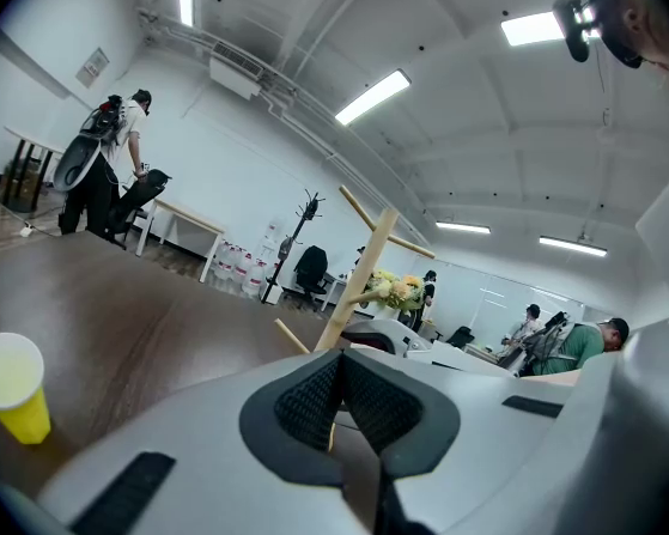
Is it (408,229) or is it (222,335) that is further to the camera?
(408,229)

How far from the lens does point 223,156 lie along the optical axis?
7.807ft

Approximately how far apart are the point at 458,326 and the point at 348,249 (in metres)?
3.035

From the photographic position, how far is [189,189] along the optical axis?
7.462ft

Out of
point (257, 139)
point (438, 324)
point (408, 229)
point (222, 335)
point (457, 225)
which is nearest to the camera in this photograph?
point (222, 335)

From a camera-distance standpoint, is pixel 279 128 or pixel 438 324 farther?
pixel 438 324

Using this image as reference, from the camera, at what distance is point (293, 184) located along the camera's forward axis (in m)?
3.066

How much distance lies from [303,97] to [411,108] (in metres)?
1.711

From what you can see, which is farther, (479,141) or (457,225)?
(457,225)

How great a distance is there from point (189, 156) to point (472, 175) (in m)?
4.964

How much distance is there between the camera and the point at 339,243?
381.4 cm

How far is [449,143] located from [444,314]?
3.589m

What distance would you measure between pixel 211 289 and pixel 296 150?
10.811ft

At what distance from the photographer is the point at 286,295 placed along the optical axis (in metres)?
3.253

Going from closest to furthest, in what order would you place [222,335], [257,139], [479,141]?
[222,335], [479,141], [257,139]

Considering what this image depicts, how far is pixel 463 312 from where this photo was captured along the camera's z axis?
11.490ft

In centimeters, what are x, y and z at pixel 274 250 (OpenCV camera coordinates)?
(-103.6, -28.6, 303.3)

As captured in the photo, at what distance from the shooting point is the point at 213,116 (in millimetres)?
2086

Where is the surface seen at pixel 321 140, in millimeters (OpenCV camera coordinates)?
(-221, -2061, 2553)

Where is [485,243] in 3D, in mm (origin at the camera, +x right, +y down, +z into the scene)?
(3684, -555, 3625)

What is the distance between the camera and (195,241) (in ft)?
8.371

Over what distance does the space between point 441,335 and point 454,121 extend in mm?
3963

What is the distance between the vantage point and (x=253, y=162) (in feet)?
8.653
